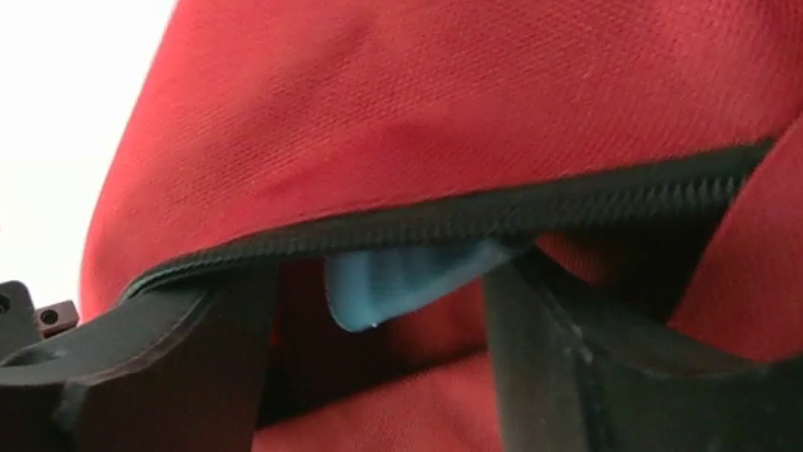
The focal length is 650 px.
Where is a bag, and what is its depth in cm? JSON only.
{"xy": [550, 18], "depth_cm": 10.3}
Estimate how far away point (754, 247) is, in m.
0.090
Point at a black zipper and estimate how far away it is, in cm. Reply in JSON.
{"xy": [683, 189], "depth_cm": 9.1}
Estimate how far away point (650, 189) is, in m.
0.091
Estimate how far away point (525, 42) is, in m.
0.104
